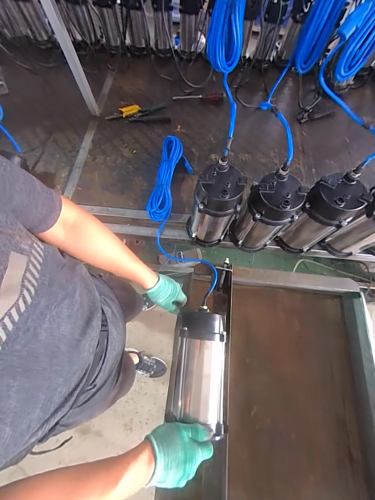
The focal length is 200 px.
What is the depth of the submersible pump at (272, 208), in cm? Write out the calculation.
Edges: (231, 241), (298, 180)
Actual size ≈ 26.6 cm
Size in pixels = √((298 − 231)² + (241 − 180)²) = 91 px
Distance = focal length × actual size ÷ size in pixels = 200 × 26.6 ÷ 91 = 58.5 cm
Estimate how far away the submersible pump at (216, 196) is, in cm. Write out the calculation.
Edges: (226, 157), (202, 245)
Actual size ≈ 26.9 cm
Size in pixels = √((226 − 202)² + (245 − 157)²) = 91 px
Distance = focal length × actual size ÷ size in pixels = 200 × 26.9 ÷ 91 = 59.1 cm
